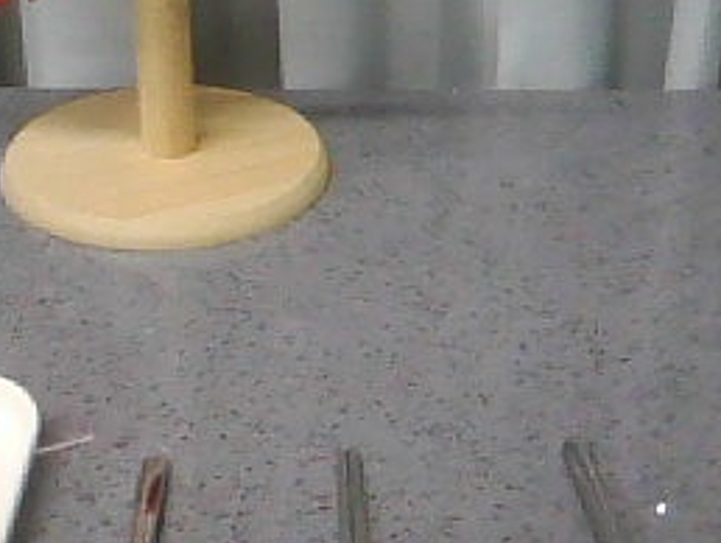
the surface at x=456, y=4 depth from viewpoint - 727 millimeters
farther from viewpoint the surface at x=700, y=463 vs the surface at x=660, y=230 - The surface at x=660, y=230
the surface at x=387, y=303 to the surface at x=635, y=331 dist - 97 millimeters
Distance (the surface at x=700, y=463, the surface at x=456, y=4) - 340 millimeters
